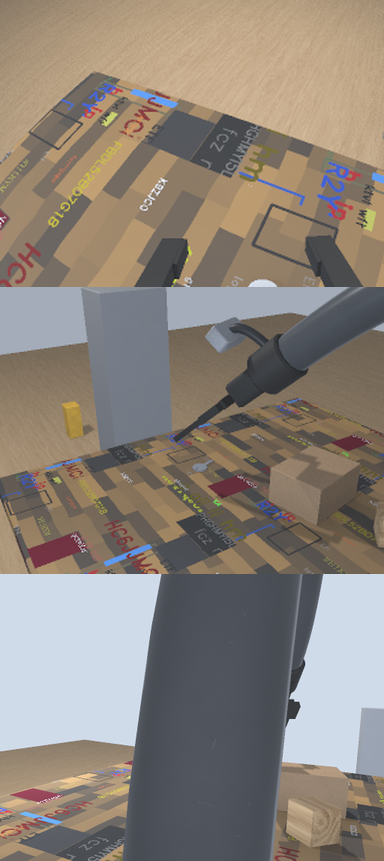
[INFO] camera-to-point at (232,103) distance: 159.9 centimeters
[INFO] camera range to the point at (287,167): 28.7 centimeters
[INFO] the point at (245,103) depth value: 159.1 centimeters
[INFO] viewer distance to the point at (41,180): 30.5 centimeters
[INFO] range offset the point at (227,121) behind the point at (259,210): 7.3 centimeters
